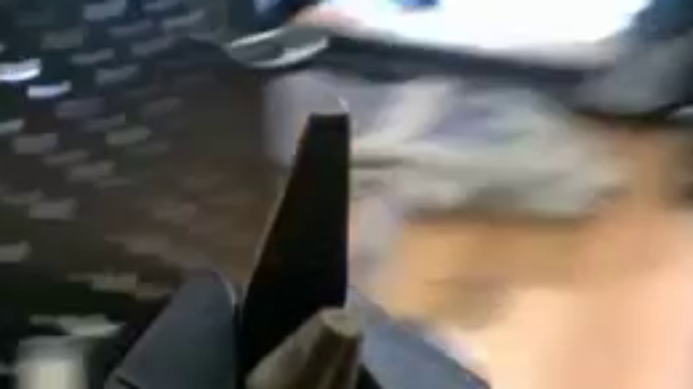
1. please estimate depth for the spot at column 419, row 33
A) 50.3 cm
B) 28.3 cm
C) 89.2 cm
C
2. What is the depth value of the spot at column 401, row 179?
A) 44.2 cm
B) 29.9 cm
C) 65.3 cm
C
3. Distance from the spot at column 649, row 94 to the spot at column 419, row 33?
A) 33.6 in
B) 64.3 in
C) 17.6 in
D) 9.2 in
D
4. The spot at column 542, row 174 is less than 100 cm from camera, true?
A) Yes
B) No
A
